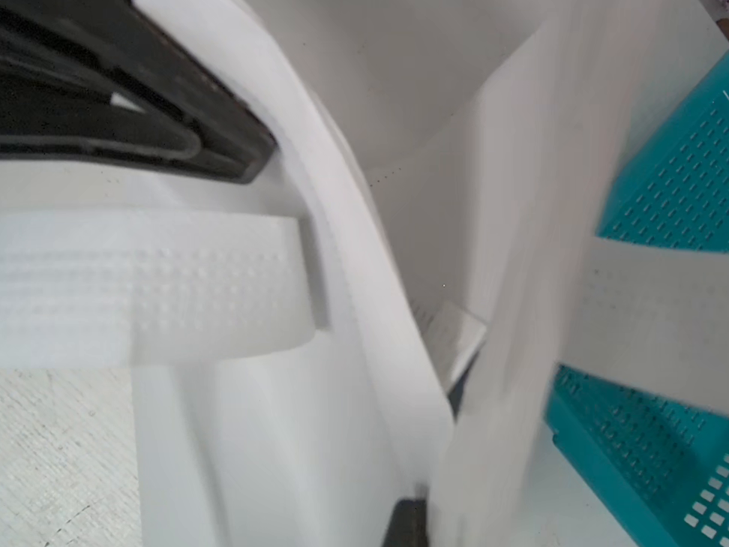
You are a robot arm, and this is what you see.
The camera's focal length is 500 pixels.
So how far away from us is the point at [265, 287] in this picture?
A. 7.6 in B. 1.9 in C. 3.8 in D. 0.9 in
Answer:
C.
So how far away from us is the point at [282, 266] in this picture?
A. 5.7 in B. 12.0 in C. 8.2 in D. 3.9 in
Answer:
D.
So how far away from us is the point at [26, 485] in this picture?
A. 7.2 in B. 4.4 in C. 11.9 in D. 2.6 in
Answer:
C.
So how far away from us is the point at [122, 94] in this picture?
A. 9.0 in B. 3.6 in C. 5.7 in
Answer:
B.
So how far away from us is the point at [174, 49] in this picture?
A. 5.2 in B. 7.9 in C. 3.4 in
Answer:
C.
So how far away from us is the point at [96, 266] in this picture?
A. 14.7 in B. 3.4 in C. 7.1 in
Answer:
B.
